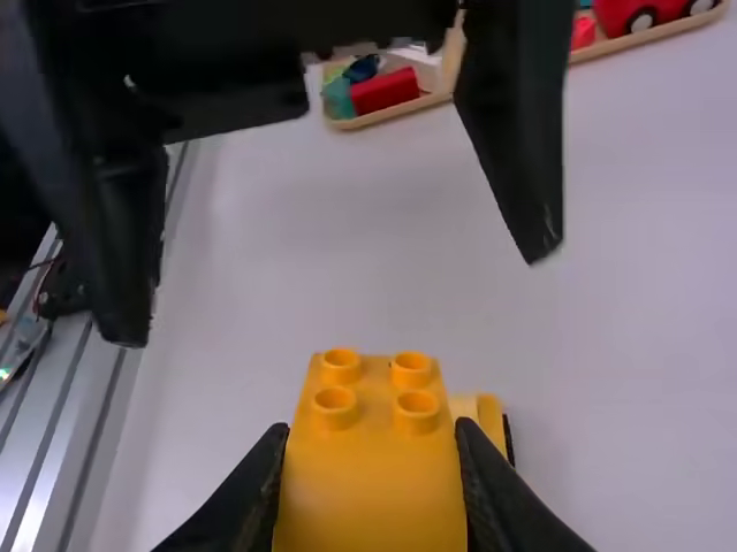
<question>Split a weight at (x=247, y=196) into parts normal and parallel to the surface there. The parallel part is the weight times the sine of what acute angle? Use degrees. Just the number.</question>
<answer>0</answer>
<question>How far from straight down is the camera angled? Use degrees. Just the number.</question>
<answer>39</answer>
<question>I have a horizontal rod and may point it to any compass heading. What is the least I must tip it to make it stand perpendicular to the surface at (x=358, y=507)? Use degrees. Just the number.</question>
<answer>70</answer>
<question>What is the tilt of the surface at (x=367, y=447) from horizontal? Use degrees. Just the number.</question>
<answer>34</answer>
